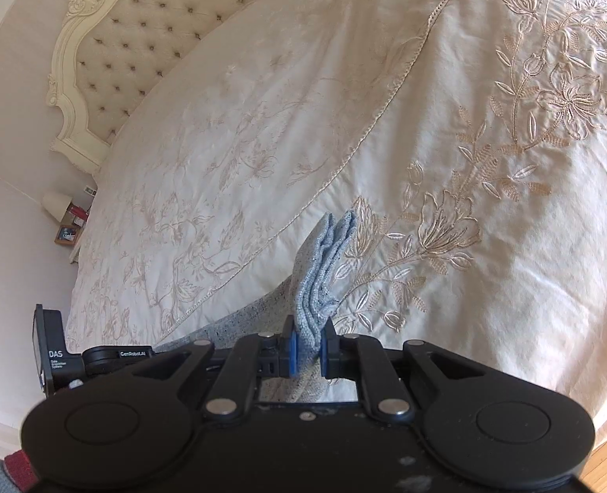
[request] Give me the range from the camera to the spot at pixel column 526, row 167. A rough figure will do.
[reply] around 0.15 m
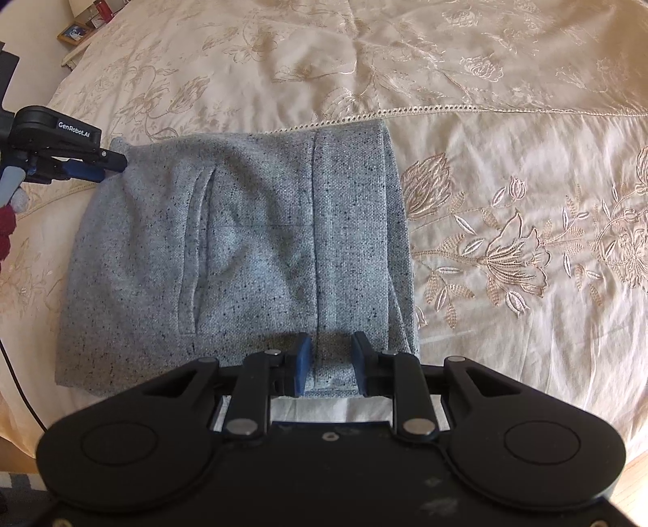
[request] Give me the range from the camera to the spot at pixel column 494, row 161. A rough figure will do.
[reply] around 0.20 m
